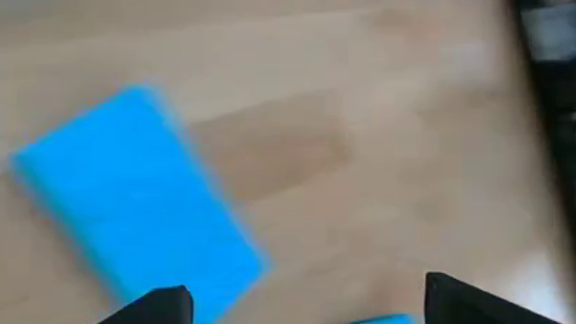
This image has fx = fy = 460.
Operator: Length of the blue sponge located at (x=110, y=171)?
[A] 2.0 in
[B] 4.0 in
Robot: B
